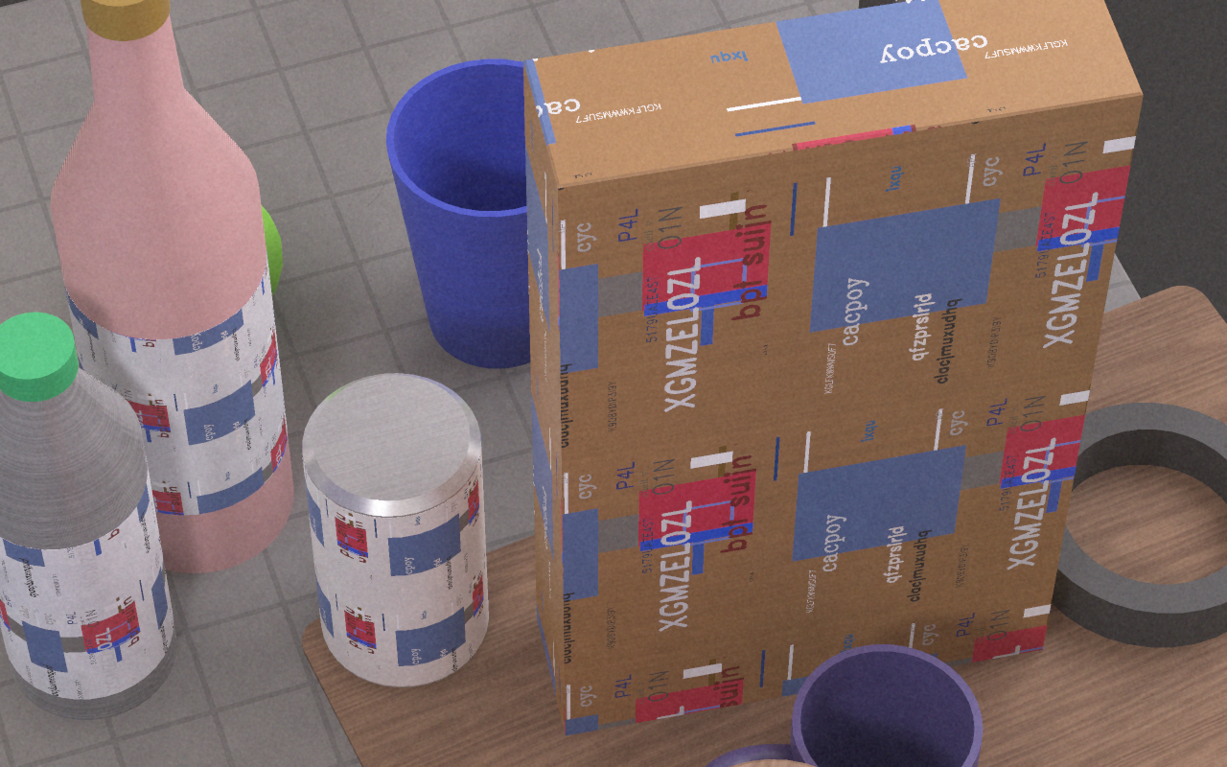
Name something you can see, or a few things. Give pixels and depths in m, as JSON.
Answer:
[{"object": "cup", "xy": [471, 168], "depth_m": 1.458}, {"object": "can", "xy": [398, 528], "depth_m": 1.278}]

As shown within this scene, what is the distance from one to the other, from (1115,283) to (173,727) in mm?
445

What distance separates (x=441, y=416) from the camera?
4.247ft

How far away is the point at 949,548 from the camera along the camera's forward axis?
1.307 m

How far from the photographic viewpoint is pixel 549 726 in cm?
135.6

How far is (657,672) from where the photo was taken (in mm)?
1331

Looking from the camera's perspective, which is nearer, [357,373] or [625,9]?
[357,373]

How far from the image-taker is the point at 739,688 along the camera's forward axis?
1.352m

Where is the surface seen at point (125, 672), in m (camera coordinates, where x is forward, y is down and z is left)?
(1.343, 0.111, 0.187)

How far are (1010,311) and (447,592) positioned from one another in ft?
0.837

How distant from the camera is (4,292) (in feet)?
4.893

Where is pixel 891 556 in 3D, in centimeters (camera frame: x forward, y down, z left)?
(130.2, 6.4, -10.3)

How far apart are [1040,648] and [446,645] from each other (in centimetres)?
23.4

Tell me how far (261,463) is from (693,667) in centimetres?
18.8

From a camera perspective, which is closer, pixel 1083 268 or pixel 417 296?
pixel 1083 268

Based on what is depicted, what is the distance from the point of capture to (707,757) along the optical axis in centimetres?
134.7

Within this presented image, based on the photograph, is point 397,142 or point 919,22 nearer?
point 919,22

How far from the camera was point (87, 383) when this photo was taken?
4.111 ft
